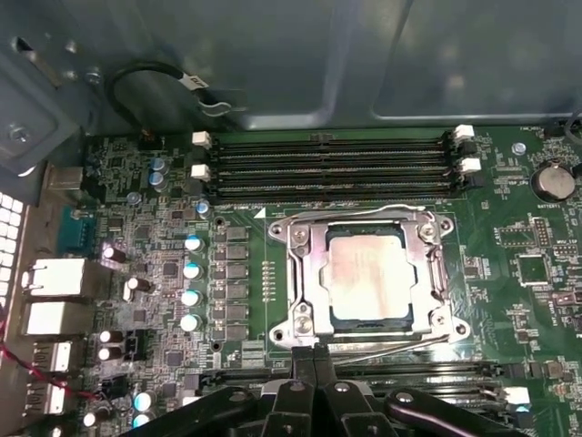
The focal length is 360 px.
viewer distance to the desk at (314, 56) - Can't see any desk.
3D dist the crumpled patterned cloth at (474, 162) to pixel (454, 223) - Not in frame.
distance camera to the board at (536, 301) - 0.19 m.
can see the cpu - Yes.
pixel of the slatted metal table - Slatted metal table not found.
